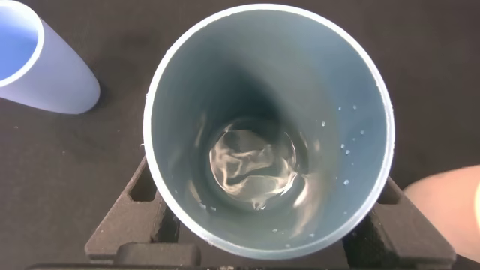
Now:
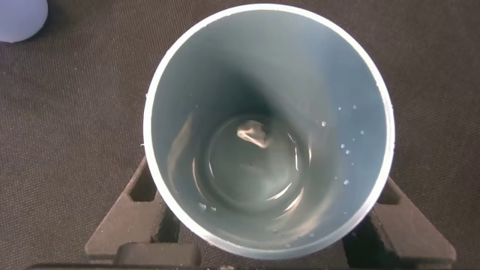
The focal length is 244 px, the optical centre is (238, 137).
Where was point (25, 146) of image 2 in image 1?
[88, 184]
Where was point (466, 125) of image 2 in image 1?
hidden
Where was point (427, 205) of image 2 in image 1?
hidden
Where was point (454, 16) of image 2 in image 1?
hidden
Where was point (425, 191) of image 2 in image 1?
hidden
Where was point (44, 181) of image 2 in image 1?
[101, 208]
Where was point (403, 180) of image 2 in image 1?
hidden
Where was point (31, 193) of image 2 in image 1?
[92, 216]
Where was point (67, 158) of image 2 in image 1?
[116, 192]
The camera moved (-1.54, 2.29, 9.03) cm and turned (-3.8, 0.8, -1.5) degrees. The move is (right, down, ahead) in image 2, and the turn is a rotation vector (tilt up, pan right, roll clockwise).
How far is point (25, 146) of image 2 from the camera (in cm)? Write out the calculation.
Same point in image 1: (88, 184)
Lens distortion: small
Corrected for the turn = (88, 184) rotated by (3.8, -0.8, 1.5) degrees = (84, 164)
Shift in x = 84 − 25 = 59 px
Pixels from centre = 84 − 238 = -154 px
Depth = (focal length × move right − pixels from centre × move ahead) ÷ shift = (244 × (-1.54) − (-154) × 9.03) ÷ 59 = (-375.76 − (-1390.62)) ÷ 59 = 1014.86 ÷ 59 = 17.2 cm
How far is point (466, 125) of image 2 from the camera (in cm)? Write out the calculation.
Same point in image 1: hidden, so can't triangulate
Estimated depth ≈ 17.8 cm
